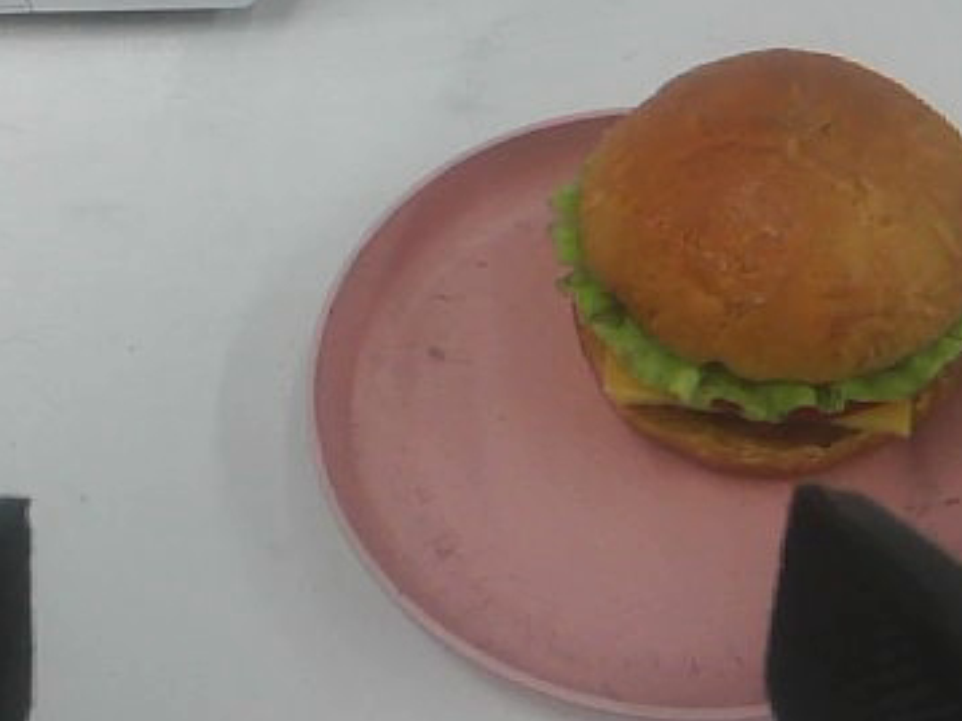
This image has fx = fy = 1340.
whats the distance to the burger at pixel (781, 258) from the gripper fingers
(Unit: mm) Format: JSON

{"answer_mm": 226}

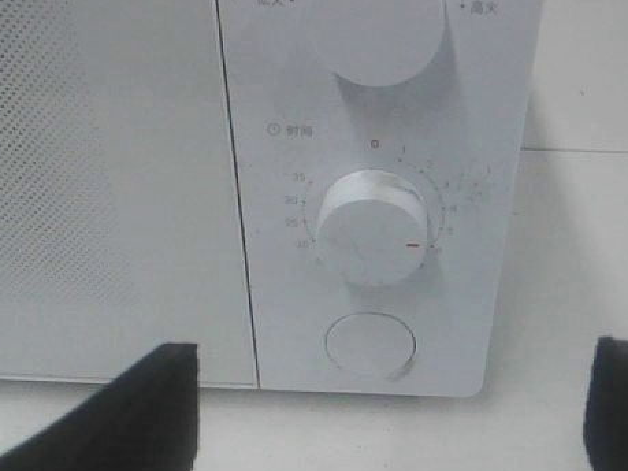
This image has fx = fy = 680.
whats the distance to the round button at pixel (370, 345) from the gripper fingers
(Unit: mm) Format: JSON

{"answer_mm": 149}

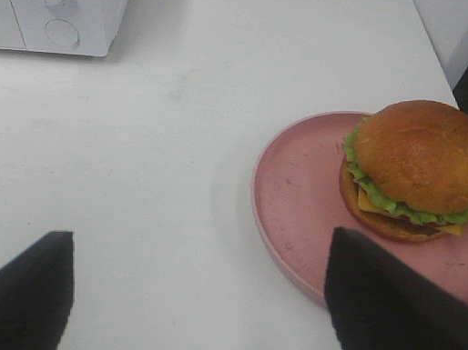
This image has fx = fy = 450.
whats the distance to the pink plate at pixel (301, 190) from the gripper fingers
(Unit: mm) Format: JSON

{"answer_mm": 311}

